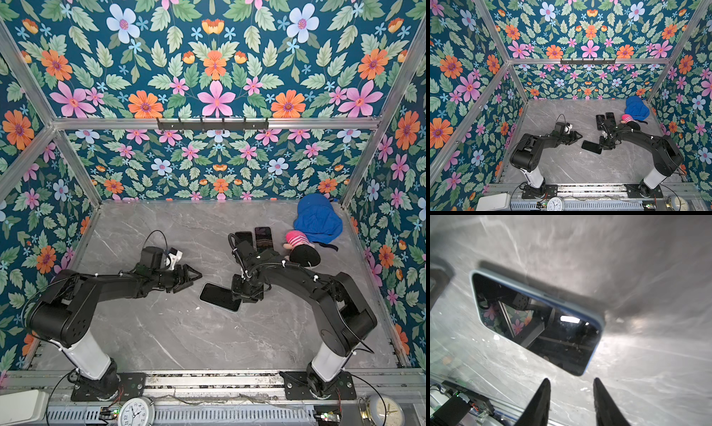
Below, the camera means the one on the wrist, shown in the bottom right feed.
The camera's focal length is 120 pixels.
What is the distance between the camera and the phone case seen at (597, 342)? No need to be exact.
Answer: The phone case seen at (597, 342) sits 12 centimeters from the camera.
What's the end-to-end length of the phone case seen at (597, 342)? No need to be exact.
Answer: Lengthwise, the phone case seen at (597, 342) comes in at around 15 centimeters.
